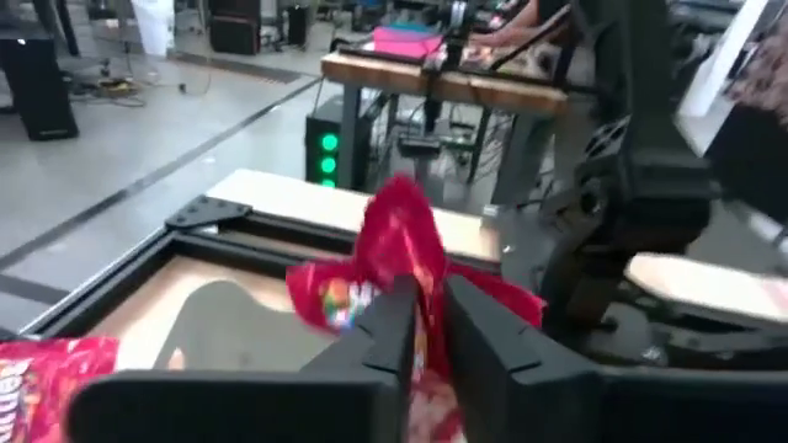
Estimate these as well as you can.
how much do we shift the wrist sideways to center the fingers on the shiny red candy packet seen at 397,246
A rough figure will do.
Answer:
10 millimetres left
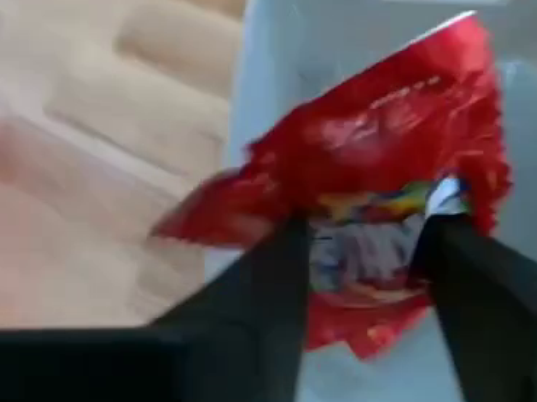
how much do we shift the wrist sideways to center the fingers on the red candy packet seen at 357,179
A rough figure will do.
Answer:
5 millimetres left
